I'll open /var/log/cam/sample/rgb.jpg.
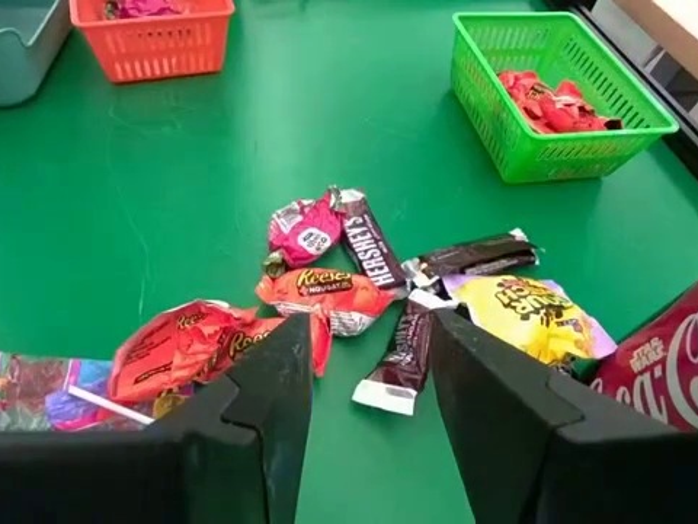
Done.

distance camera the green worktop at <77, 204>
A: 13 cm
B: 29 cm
B

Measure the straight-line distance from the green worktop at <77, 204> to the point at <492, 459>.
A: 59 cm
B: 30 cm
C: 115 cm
B

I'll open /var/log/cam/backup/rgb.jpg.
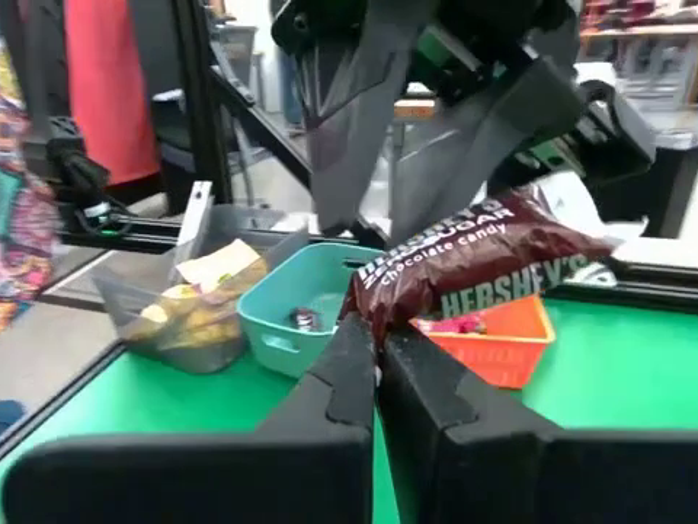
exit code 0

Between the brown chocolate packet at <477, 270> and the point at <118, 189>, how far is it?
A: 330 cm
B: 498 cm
A

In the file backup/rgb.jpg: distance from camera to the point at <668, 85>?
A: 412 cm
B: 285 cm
A

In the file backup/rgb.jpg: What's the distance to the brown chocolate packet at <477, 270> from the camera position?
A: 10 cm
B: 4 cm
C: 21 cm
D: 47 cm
A

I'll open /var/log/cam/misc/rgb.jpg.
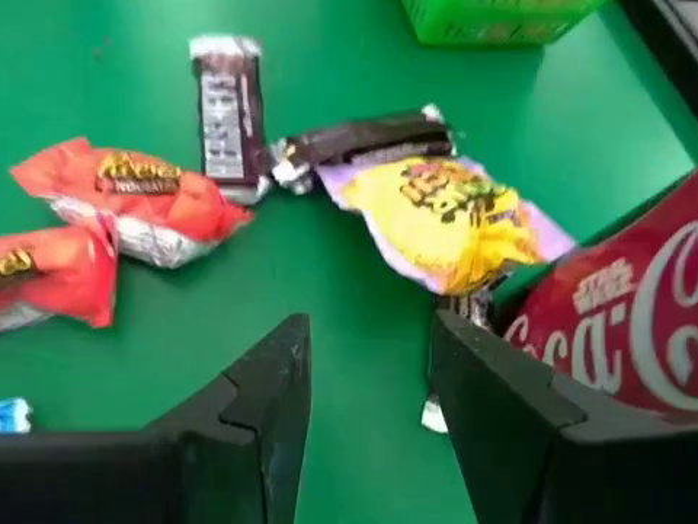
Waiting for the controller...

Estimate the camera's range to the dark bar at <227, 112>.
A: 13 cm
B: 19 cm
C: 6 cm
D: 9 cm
B

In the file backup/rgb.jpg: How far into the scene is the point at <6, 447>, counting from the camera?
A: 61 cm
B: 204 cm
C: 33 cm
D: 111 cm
C

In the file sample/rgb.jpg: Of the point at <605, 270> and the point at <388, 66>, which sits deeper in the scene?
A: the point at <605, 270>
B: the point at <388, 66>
B

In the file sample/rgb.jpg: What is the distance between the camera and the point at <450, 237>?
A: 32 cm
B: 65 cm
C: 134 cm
A

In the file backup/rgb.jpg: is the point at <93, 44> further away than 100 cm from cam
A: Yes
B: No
A

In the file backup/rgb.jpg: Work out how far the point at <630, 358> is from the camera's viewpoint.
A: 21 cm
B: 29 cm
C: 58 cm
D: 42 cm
D

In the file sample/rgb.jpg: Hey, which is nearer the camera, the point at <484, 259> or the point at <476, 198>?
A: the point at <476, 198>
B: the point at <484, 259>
B

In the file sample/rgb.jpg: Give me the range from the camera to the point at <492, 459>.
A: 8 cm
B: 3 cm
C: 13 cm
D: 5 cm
A

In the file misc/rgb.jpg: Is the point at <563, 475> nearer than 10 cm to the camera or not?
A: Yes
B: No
A

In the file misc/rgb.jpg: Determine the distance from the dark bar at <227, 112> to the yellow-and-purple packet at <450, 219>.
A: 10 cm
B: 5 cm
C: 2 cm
A

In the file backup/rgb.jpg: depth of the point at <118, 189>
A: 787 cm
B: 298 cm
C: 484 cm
B

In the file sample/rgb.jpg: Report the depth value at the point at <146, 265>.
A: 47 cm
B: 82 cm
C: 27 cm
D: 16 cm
C

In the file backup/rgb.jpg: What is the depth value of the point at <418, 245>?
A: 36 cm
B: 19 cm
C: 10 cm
C

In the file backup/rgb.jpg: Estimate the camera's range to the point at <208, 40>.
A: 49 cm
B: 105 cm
A

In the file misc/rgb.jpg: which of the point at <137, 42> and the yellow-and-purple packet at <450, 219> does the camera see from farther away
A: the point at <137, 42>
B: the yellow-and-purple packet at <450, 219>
A

